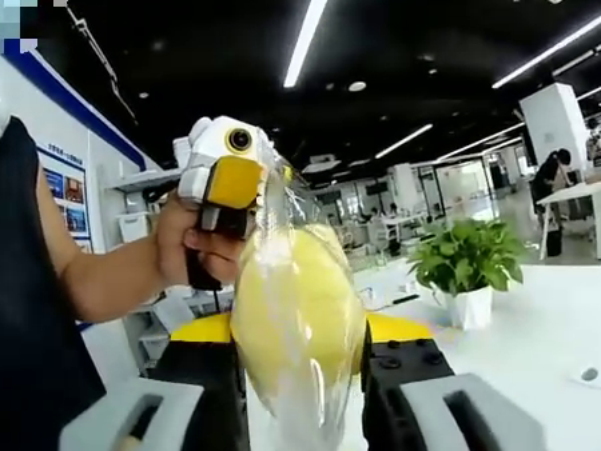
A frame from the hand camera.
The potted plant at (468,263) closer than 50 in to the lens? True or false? True.
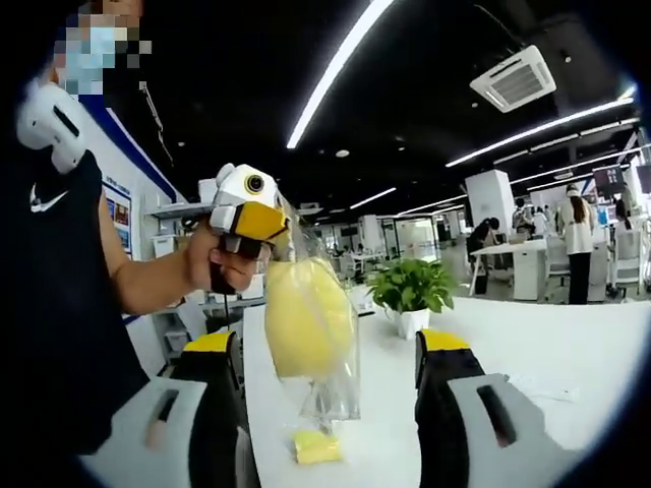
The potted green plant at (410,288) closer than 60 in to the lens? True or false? True.
